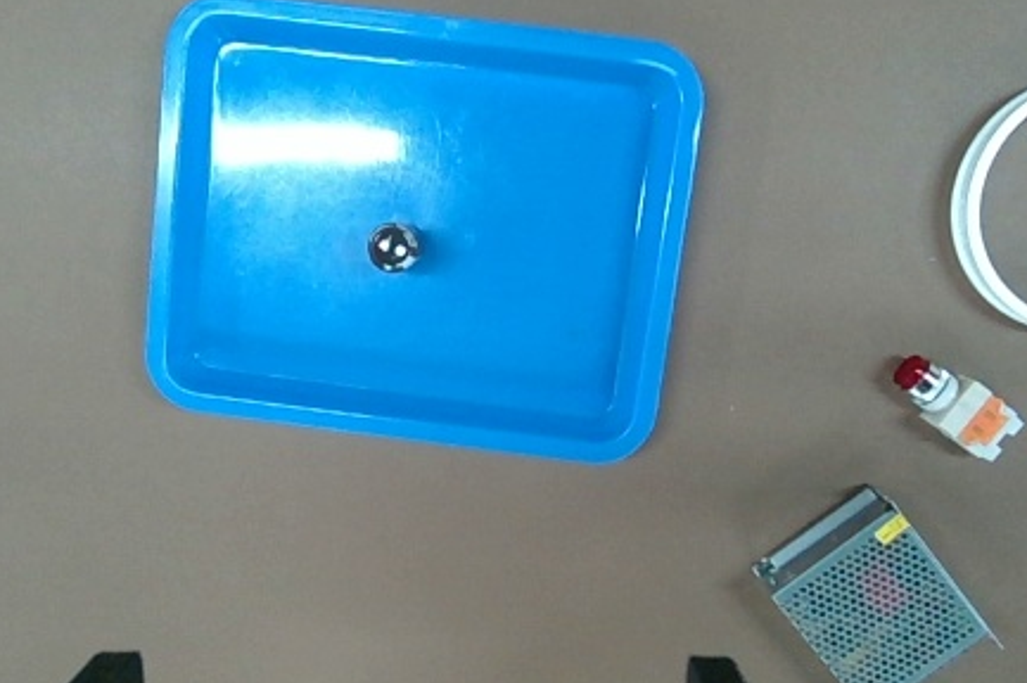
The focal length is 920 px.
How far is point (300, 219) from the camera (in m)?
0.609
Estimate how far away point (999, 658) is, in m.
0.637
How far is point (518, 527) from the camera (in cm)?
63.6
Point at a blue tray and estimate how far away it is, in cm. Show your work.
Location: (530, 150)
Opposite edges: (158, 192), (678, 259)
Span in pixels = √((678 − 158)² + (259 − 192)²) = 524 px
Real span ≈ 33.4 cm
Depth = focal length × real span / span in pixels = 920 × 33.4 / 524 = 58.6 cm
